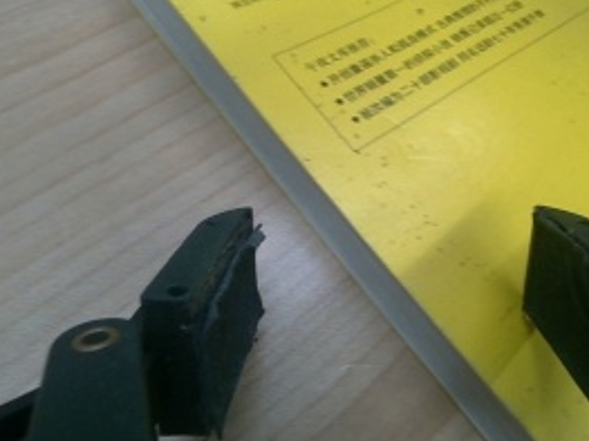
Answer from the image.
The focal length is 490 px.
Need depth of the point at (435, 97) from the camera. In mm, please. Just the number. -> 119
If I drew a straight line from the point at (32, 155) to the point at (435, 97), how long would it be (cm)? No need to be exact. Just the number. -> 10
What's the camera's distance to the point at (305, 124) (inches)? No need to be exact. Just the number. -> 4
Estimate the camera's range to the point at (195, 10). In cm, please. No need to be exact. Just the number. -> 12
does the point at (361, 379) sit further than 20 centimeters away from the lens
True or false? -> false
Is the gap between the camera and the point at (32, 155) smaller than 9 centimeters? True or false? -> false
